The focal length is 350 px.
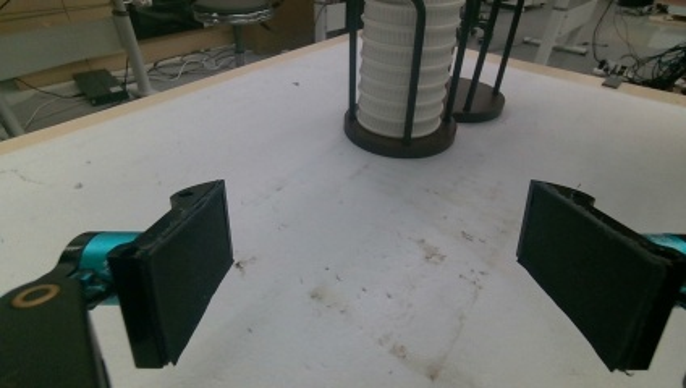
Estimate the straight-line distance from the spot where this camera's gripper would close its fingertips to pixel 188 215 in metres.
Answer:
0.06

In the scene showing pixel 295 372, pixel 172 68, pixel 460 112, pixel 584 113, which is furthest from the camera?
pixel 172 68

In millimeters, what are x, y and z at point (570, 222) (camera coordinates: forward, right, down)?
(83, 54, 7)

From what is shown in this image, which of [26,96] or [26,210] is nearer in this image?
[26,210]

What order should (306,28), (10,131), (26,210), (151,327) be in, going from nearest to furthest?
(151,327), (26,210), (10,131), (306,28)

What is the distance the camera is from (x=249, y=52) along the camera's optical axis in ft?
8.31

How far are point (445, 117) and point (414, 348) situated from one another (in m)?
0.23

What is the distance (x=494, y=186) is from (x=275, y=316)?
0.638 ft

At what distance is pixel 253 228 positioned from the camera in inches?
9.22

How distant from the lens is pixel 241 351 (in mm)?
168

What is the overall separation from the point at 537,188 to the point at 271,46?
272.1 centimetres

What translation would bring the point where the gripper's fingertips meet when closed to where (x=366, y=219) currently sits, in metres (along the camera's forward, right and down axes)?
(0.131, 0.007, 0.010)

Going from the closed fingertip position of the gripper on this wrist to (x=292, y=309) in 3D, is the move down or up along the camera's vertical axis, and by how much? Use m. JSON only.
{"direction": "down", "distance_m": 0.054}

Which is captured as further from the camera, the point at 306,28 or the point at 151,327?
the point at 306,28

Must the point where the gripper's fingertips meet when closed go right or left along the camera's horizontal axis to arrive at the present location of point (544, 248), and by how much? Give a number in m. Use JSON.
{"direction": "right", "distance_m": 0.044}

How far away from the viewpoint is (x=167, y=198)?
0.26m

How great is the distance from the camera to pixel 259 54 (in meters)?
2.54

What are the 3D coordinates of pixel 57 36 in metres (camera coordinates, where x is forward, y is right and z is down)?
(1.466, -1.203, -0.664)

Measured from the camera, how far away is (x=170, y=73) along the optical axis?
221.2 cm

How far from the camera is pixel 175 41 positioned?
2.44 m

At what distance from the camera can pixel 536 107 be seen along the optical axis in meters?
0.40

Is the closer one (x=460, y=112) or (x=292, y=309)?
(x=292, y=309)

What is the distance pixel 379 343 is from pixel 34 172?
0.30 metres

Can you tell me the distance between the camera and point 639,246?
66 mm

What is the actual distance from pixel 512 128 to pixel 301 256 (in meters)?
0.27

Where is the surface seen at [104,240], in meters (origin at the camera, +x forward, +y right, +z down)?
(0.074, -0.051, 0.010)

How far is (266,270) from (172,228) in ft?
0.46
